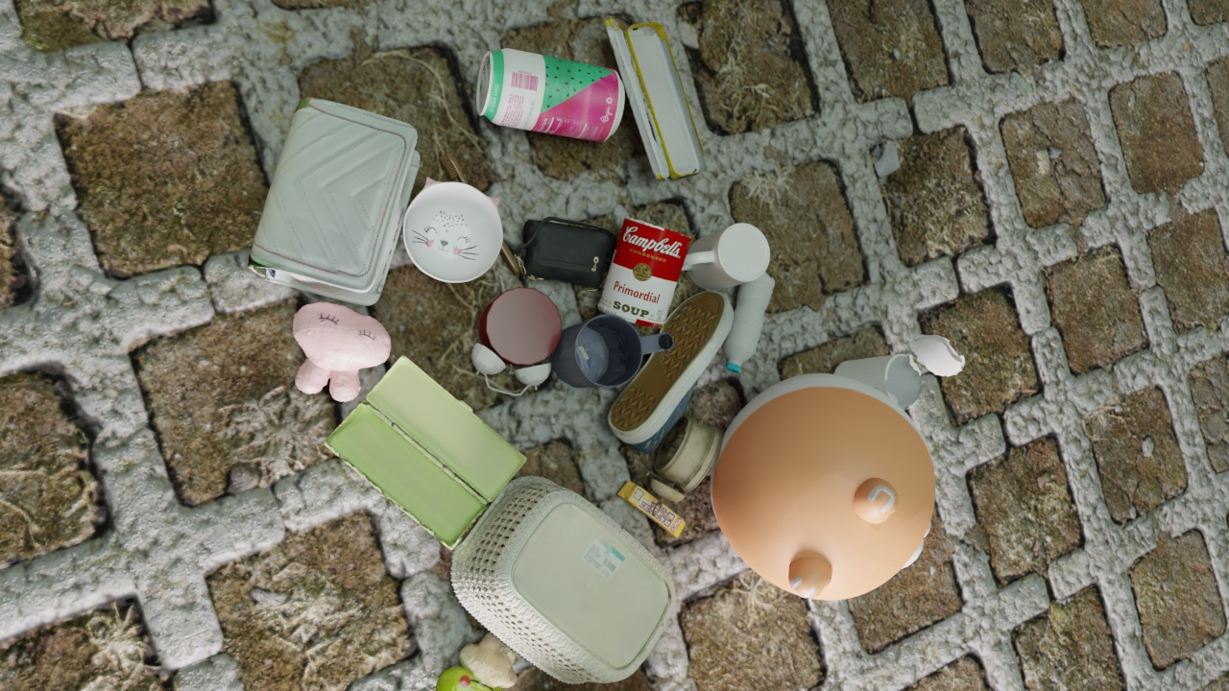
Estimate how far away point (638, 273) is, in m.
1.028
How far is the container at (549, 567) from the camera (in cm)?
99.8
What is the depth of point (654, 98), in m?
1.100
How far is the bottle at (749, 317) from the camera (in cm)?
115.9
